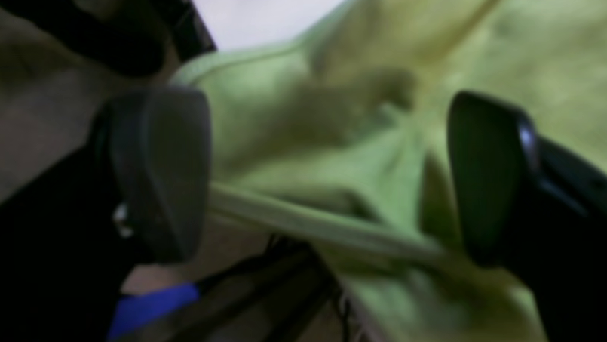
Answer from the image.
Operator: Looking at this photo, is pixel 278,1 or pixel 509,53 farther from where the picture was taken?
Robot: Pixel 278,1.
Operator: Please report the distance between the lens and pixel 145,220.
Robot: Roughly 77 millimetres.
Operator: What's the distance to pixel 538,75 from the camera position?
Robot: Roughly 110 millimetres.
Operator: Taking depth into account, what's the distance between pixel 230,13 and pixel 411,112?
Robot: Roughly 85 millimetres.
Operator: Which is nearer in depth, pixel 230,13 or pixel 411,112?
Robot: Pixel 411,112.
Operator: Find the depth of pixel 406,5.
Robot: Roughly 110 millimetres.
